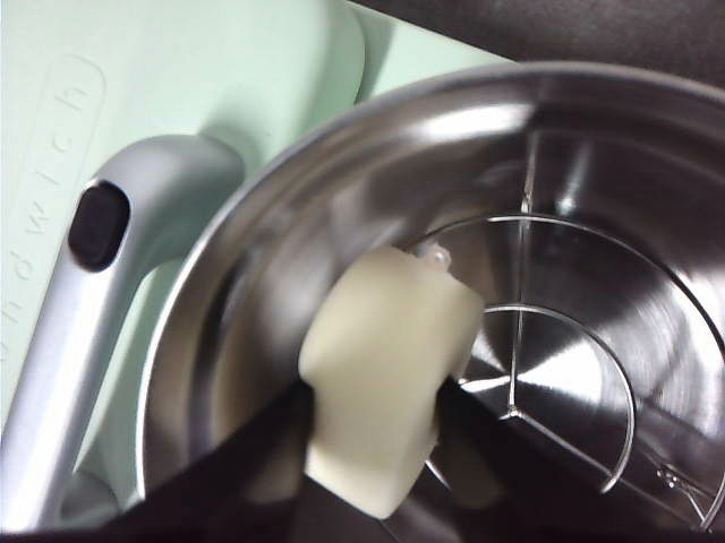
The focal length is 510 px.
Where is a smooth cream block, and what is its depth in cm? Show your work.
Pixel: (393, 328)
Endpoints: (330, 490), (422, 260)
Apparent span = sqrt((422 - 330)^2 + (490 - 260)^2) = 248 px
Real span ≈ 5.3 cm
Distance from the camera = focal length * real span / apparent span = 510 * 5.3 / 248 = 10.9 cm
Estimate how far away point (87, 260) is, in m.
0.12
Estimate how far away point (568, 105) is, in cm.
9.6
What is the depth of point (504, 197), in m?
0.13
